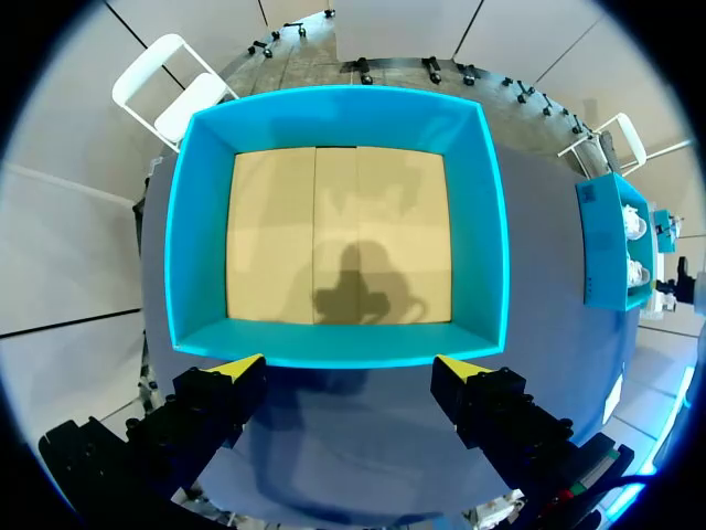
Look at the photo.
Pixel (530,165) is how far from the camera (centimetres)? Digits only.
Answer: 34.8
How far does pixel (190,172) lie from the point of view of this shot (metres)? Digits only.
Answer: 0.224
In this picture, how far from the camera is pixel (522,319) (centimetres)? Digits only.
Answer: 34.7
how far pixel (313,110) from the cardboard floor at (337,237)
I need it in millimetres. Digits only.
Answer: 185
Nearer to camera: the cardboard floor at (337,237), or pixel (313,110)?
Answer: pixel (313,110)
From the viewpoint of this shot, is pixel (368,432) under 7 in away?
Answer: No
